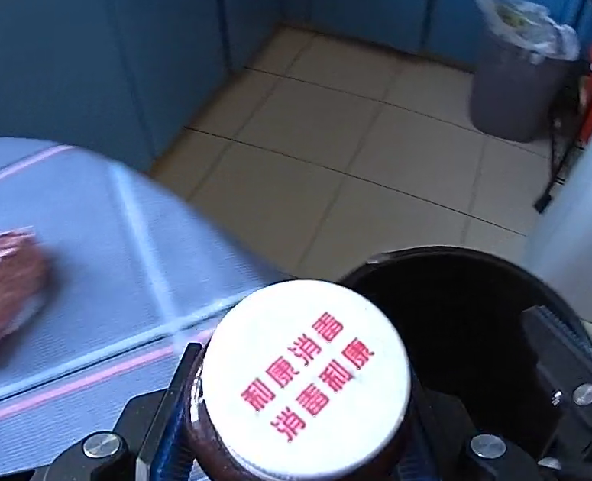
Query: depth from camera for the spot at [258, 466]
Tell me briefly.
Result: About 7cm from the camera.
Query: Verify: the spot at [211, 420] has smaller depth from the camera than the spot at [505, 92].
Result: Yes
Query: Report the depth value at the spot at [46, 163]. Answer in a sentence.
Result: It's roughly 27cm from the lens.
